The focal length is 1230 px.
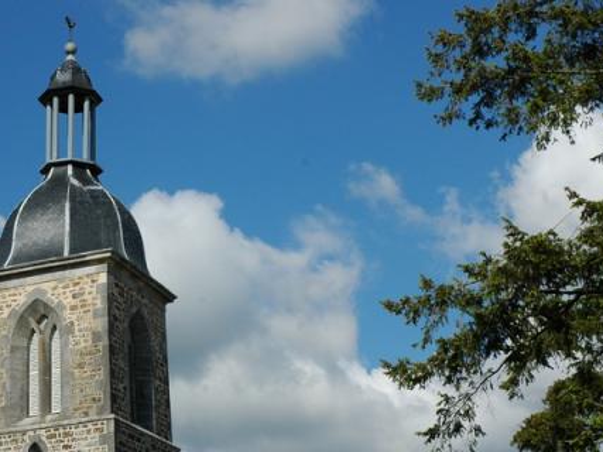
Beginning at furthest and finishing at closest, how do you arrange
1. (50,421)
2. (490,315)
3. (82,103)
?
(82,103) → (50,421) → (490,315)

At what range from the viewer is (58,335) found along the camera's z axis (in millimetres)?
20779

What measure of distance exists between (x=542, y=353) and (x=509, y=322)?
0.52m

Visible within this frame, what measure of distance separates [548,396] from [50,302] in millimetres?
11120

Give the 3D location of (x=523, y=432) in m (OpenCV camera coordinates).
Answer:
(4.74, 4.42, 26.52)

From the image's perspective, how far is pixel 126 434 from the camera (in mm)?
19915

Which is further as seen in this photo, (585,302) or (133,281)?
(133,281)

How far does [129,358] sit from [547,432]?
946cm

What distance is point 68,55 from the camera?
24.3 metres

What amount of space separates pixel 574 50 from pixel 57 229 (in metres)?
10.8

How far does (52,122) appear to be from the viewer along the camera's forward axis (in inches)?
916

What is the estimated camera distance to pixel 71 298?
820 inches

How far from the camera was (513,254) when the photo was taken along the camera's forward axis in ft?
40.9

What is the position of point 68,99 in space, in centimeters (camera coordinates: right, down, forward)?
(-443, -240, 2330)

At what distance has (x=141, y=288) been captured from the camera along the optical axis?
870 inches

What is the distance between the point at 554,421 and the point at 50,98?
11.8m

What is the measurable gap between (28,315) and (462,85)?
388 inches

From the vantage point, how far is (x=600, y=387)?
60.4 feet

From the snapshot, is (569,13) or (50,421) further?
(50,421)

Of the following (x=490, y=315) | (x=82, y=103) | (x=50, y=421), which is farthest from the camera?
(x=82, y=103)

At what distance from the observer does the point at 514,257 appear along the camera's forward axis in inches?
492

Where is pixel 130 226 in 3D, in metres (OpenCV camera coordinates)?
(-3.10, 0.01, 22.25)

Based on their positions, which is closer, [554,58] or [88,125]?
[554,58]
